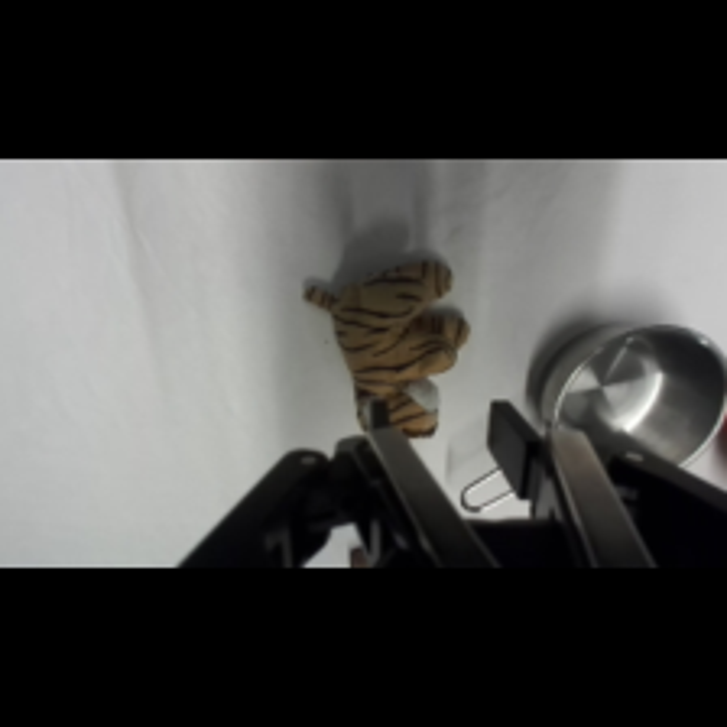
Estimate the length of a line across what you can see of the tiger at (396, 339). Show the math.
Actual size ≈ 11.9 cm
Endpoints: (375, 277), (431, 437)
Size in the image = √((431 - 375)² + (437 - 277)²) = 170 px
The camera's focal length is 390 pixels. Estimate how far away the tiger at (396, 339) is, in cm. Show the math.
Distance = focal length · actual size / size in the image = 390 · 11.9 / 170 = 27.3 cm
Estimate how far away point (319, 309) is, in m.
0.304
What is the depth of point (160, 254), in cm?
28.4
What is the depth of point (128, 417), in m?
0.324
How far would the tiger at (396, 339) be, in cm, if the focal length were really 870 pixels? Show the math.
Distance = focal length · actual size / size in the image = 870 · 11.9 / 170 = 60.9 cm
